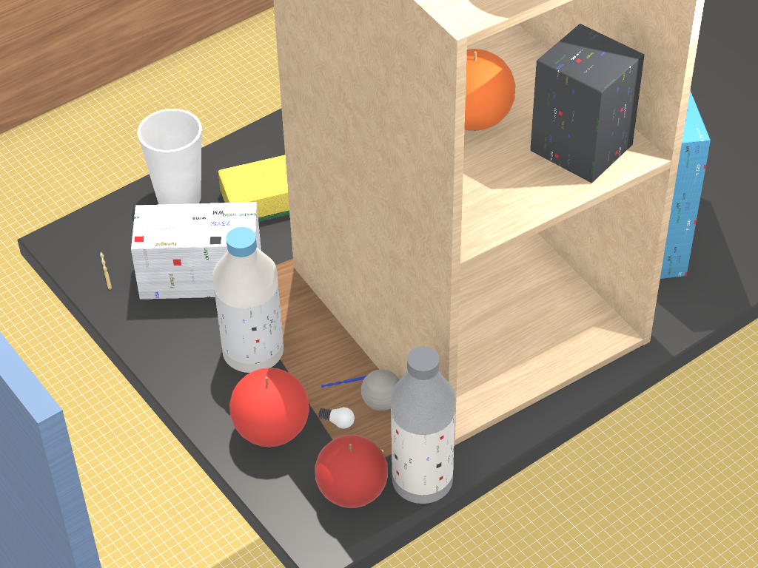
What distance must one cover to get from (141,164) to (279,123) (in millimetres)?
1146

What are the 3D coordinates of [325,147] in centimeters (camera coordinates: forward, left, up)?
(166.3, 5.3, 13.5)

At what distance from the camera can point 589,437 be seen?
271.4 centimetres

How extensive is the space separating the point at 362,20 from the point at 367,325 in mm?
409

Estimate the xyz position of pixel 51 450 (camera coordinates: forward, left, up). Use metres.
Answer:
(1.221, 0.237, -0.121)

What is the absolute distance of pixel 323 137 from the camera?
5.435ft

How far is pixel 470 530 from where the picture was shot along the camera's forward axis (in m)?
2.60

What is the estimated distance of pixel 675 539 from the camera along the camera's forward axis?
258.0 centimetres

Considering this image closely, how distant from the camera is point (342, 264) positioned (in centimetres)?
175.9

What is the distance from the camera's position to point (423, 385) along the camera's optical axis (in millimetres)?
1568

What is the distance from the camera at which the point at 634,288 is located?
177.7cm

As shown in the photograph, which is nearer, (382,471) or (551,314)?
(382,471)

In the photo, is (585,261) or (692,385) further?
(692,385)

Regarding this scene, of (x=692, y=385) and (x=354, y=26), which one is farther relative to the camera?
(x=692, y=385)

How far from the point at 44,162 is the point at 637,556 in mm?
1353

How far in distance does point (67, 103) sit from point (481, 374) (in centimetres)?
172.7

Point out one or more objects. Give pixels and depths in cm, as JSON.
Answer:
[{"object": "cup", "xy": [173, 154], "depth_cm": 187.9}, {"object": "bottle", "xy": [423, 430], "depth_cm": 159.1}]

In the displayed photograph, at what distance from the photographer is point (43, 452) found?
4.020 ft
